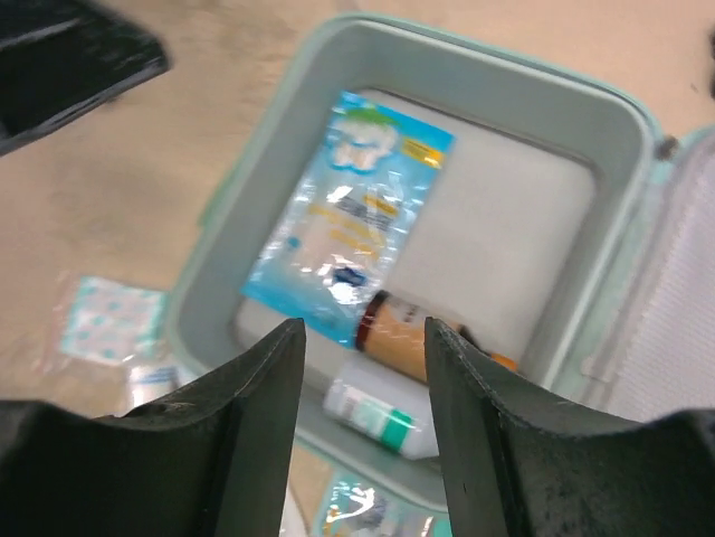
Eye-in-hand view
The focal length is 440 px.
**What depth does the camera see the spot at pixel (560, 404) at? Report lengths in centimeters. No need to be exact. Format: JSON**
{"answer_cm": 8}

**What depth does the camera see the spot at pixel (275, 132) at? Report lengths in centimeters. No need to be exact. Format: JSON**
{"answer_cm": 29}

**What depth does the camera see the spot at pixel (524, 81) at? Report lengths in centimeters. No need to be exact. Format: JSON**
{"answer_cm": 26}

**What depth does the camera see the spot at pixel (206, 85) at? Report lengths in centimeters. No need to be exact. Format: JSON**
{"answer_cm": 40}

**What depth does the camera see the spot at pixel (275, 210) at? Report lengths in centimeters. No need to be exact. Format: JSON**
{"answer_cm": 33}

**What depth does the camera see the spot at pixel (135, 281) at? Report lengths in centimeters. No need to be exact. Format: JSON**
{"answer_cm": 38}

